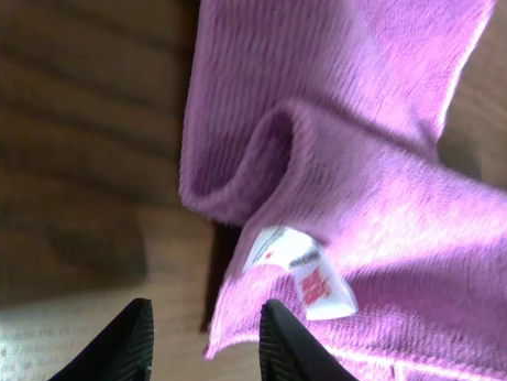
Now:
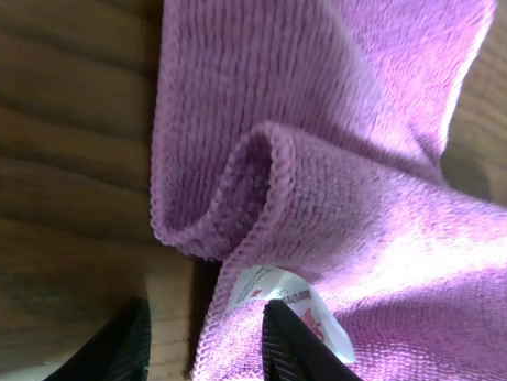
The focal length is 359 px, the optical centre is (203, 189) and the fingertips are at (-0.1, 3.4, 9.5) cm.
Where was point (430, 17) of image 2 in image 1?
[435, 10]
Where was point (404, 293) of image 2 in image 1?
[399, 262]
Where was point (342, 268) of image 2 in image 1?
[348, 233]
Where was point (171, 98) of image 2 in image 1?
[204, 76]
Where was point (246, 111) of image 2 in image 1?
[271, 90]
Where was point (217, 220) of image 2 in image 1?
[240, 187]
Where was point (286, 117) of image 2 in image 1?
[305, 96]
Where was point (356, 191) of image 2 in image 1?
[364, 163]
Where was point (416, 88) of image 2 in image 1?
[419, 76]
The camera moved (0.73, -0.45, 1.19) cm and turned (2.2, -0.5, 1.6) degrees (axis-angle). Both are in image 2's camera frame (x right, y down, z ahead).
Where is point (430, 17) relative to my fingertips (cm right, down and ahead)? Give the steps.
Same point in image 1: (435, 10)
Lens distortion: small
With the camera's turn undone = (435, 10) rotated by (-2.2, 0.5, -1.6) degrees = (430, 20)
Parallax in y = 20 - 17 = 3 px, too small to triangulate
Depth by eye ≈ 10.2 cm
Right of the camera ≈ 6.6 cm
Down from the camera ≈ -5.0 cm
From the fingertips = (right, down, depth) - fingertips = (6.6, -5.0, 10.2) - (-0.1, 3.4, 9.5) = (6.7, -8.4, 0.7) cm
Between the fingers? no
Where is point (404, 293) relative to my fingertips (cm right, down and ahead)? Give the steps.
Same point in image 1: (399, 262)
Lens distortion: small
With the camera's turn undone = (399, 262) rotated by (-2.2, 0.5, -1.6) degrees = (407, 271)
Parallax in y = 271 - 293 = -22 px
Pixels from centre = 271 - 189 = 82 px
Depth = (focal length * move down - pixels from centre * move ahead) / parallax = (359 * (-0.45) - 82 * 1.19) / (-22) = (-161.55 - 97.58) / (-22) = -259.13 / (-22) = 11.8 cm
Right of the camera = (x - centre x) * depth / focal length = (404 - 203) * 11.8 / 359 = 6.6 cm
Down from the camera = (y - centre y) * depth / focal length = (293 - 189) * 11.8 / 359 = 3.4 cm
From the fingertips = (right, down, depth) - fingertips = (6.6, 3.4, 11.8) - (-0.1, 3.4, 9.5) = (6.7, 0.0, 2.3) cm
Between the fingers? no
